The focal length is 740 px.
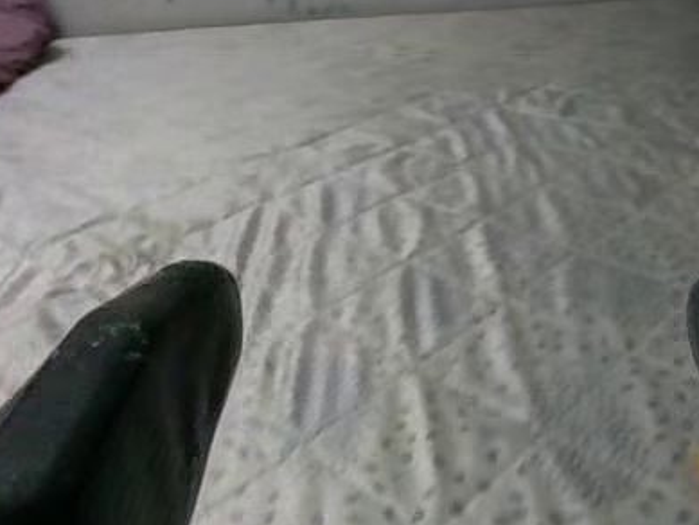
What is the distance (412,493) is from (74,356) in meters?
0.354

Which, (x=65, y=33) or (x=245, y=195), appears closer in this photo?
(x=245, y=195)

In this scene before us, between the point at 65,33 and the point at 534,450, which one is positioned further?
the point at 65,33

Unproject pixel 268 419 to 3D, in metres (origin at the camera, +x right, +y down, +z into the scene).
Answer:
(-0.050, 0.098, 0.467)

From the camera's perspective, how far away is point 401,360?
0.502 metres

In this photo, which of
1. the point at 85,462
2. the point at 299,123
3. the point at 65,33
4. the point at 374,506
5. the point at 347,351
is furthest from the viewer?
the point at 65,33

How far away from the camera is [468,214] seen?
677 millimetres

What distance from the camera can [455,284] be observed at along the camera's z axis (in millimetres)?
575

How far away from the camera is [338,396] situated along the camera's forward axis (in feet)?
1.569

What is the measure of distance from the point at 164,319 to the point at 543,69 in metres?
1.040

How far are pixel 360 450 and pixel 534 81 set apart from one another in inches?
27.85

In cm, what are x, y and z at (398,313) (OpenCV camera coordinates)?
(3.7, 3.8, 54.9)

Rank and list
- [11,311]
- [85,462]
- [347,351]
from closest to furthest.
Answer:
[85,462]
[347,351]
[11,311]

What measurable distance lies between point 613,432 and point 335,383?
17.9cm

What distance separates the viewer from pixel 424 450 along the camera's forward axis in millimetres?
429

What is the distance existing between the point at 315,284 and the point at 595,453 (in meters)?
0.267

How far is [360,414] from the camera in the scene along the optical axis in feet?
1.512

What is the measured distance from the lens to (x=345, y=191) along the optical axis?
29.29 inches

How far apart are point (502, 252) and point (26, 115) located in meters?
0.745

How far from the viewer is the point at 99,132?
96.3cm

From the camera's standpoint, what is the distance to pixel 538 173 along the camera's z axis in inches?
29.16

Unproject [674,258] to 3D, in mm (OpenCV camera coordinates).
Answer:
(266, -4, 579)

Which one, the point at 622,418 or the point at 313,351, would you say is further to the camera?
the point at 313,351
